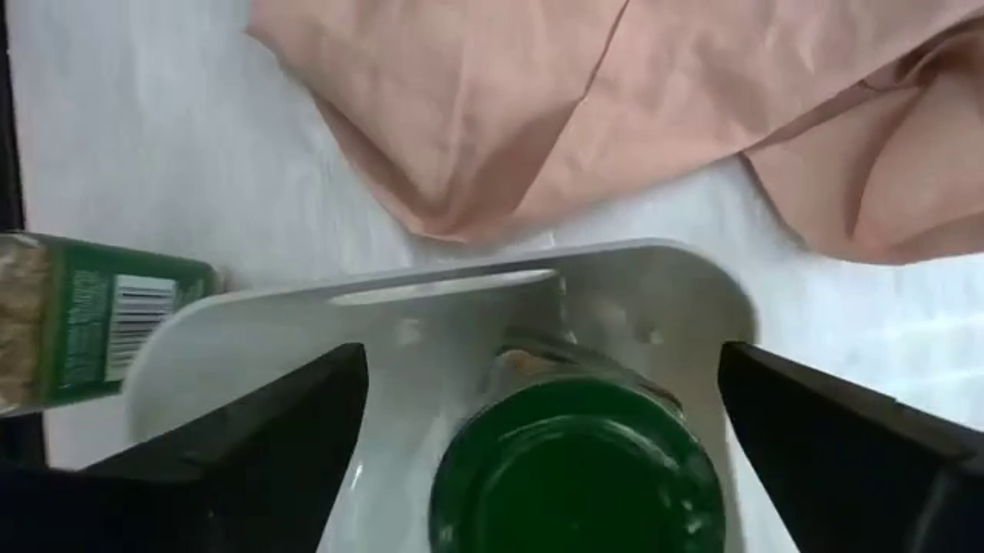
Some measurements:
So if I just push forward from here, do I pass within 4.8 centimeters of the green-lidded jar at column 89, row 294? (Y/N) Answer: N
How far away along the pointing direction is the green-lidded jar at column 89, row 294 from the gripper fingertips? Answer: ~2 centimeters
